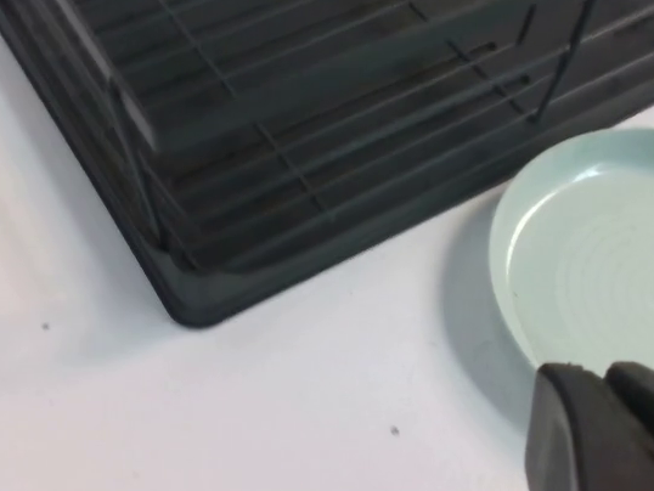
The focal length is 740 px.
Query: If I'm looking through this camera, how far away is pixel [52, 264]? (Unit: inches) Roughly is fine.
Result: 16
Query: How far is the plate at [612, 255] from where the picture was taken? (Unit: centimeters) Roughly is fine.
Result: 38
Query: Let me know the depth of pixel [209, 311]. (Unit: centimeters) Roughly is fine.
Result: 36
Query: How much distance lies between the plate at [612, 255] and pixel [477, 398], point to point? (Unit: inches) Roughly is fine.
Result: 4
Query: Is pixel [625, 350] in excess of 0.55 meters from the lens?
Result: no
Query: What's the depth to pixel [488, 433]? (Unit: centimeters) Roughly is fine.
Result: 33
